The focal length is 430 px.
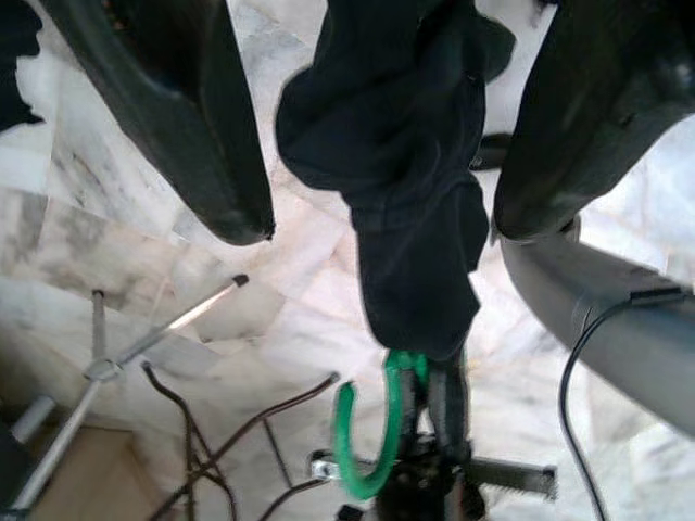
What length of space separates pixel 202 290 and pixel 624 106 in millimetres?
1113

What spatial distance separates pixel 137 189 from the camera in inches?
37.70

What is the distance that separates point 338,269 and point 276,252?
15.0cm

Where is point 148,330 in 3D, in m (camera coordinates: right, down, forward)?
(-0.558, 0.178, 1.207)

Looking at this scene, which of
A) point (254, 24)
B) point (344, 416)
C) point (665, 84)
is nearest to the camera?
point (665, 84)

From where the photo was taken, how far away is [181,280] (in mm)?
1086

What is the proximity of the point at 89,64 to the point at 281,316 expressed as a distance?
1.077 m

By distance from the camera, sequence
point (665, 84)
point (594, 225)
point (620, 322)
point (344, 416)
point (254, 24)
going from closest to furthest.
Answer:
1. point (665, 84)
2. point (344, 416)
3. point (620, 322)
4. point (254, 24)
5. point (594, 225)

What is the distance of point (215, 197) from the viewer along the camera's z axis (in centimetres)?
7.5

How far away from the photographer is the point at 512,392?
117.2cm

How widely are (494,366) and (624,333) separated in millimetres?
888

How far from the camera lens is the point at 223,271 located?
1.056 m

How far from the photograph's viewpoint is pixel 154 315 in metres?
1.169

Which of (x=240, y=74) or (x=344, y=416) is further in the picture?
(x=344, y=416)

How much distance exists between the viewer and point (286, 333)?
1.154 meters

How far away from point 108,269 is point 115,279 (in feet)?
0.102

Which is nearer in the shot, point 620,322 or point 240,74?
point 240,74

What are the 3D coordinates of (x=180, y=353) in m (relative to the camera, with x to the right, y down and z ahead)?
(-0.481, 0.249, 1.246)

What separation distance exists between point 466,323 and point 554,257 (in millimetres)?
208

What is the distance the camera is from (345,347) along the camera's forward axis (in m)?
1.160

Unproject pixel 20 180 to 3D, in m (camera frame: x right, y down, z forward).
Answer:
(-0.757, -0.200, 0.992)

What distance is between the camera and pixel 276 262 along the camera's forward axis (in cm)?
102.4
